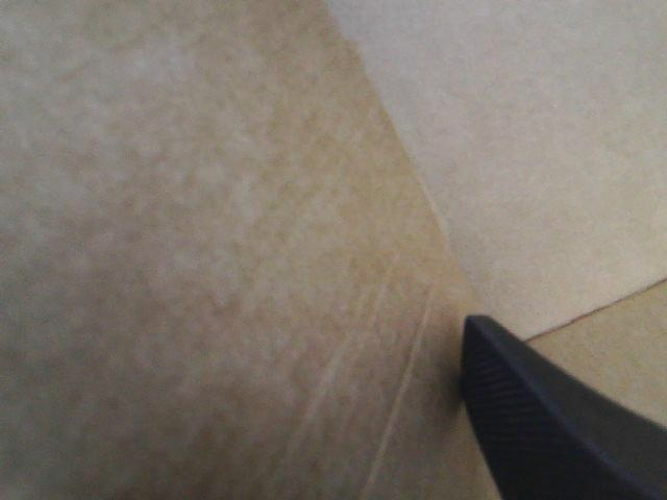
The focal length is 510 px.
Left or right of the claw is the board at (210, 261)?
Left.
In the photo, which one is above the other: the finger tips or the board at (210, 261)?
The board at (210, 261).
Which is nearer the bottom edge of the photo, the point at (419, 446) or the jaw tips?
The point at (419, 446).
